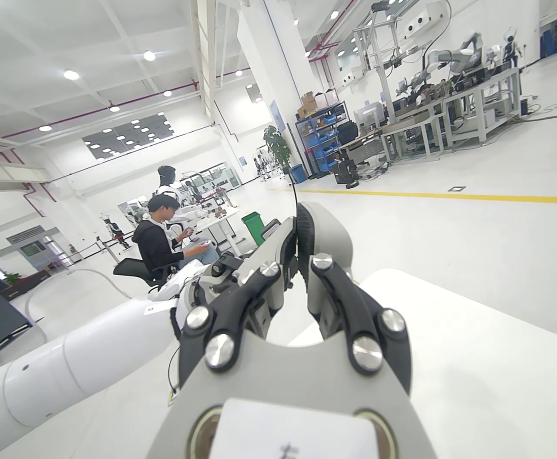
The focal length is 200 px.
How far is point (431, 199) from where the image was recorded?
82.09 inches

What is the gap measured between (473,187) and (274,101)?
4494 mm

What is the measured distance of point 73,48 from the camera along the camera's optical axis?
3.756 metres

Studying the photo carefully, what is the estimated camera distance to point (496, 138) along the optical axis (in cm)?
277.4

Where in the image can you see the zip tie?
(293, 187)

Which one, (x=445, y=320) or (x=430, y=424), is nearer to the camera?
(x=430, y=424)

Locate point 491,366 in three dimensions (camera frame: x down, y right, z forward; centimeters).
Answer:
(22.7, 29.2, 28.8)

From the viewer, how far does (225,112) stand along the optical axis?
258.10 inches

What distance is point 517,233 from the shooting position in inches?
50.37

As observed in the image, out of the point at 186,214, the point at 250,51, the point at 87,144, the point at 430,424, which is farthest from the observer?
the point at 87,144

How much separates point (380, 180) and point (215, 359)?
11.821 feet

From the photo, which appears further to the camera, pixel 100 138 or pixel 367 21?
pixel 100 138

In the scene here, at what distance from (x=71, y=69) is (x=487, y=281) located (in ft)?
24.333

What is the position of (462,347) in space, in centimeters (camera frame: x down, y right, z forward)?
(22.2, 27.8, 32.2)

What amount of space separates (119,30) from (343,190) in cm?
557.2

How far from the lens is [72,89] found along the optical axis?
176.49 inches

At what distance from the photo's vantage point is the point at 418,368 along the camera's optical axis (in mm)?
320

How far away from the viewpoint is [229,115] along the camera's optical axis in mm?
6603
